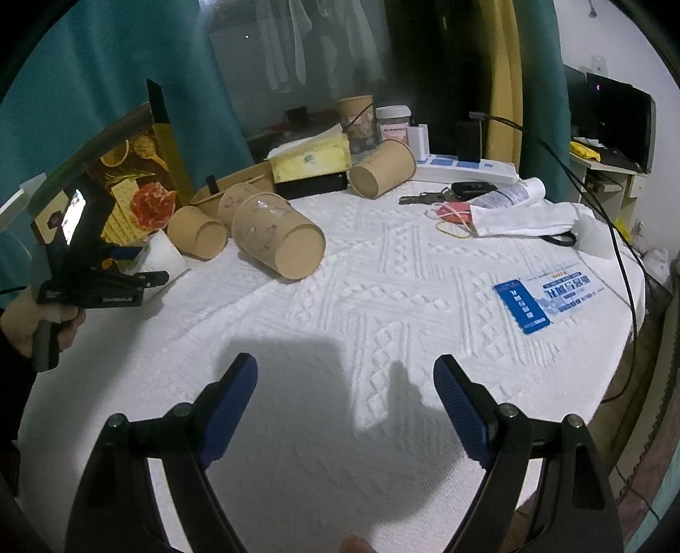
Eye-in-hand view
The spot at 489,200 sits 26.3 centimeters from the camera.
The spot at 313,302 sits 22.2 centimeters from the camera.
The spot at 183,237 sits 30.5 centimeters from the camera.
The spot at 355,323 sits 19.6 centimeters from the camera.
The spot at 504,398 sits 12.5 centimeters from the camera.
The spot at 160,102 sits 30.6 centimeters from the camera.
